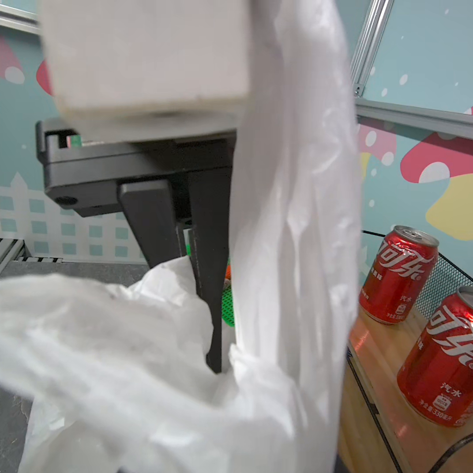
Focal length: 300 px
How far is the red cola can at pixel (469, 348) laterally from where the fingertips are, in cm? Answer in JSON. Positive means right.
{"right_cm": 19.5}
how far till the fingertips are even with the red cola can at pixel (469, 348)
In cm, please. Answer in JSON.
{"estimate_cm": 12.0}
